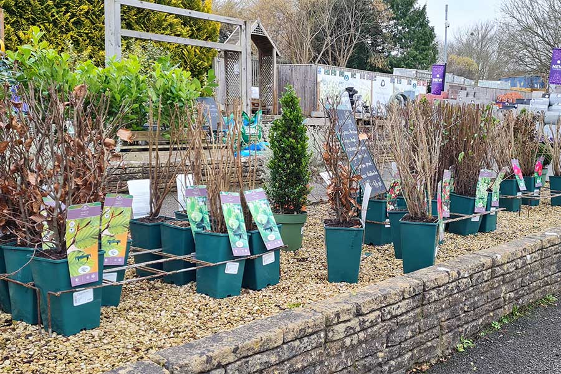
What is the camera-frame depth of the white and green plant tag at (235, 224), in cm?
317.2
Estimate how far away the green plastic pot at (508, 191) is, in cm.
648.4
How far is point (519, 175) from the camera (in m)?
6.312
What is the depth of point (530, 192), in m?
6.922
